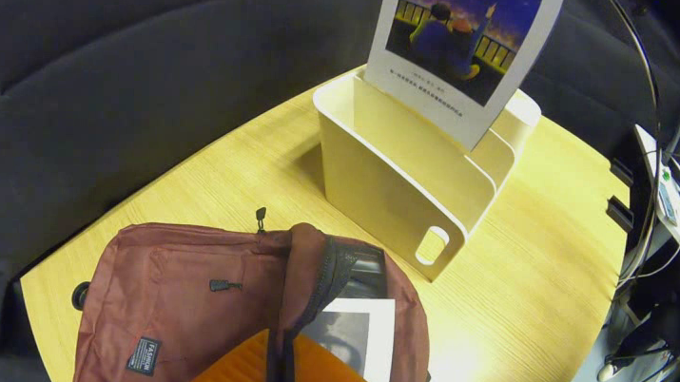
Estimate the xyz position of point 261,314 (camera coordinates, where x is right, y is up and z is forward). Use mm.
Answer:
(-76, -144, 280)

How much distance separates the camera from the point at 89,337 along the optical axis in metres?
0.209

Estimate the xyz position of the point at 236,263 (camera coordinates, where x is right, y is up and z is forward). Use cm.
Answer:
(-11.3, -9.1, 31.1)

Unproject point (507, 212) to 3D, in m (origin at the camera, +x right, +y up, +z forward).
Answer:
(0.294, -0.034, 0.471)

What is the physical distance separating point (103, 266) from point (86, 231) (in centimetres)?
21.3

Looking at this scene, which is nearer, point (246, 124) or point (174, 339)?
point (174, 339)

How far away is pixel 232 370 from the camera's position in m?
0.087

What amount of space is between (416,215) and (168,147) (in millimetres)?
401

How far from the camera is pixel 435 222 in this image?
1.033 ft

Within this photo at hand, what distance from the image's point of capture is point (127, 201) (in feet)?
1.465

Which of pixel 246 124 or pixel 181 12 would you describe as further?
pixel 246 124

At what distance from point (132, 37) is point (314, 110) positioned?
420 mm

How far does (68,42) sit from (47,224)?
1.081ft

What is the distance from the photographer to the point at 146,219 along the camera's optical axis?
1.410 ft

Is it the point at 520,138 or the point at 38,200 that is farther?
the point at 520,138

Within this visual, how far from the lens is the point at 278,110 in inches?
24.76

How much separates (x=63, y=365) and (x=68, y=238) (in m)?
0.267

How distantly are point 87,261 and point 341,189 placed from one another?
0.437m

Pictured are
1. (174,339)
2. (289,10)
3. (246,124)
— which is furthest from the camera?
(246,124)

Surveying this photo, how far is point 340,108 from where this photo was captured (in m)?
0.401

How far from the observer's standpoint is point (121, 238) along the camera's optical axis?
28.2cm

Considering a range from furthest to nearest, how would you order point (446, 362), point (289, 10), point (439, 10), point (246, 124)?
point (246, 124)
point (289, 10)
point (446, 362)
point (439, 10)

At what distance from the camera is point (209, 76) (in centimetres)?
39.9
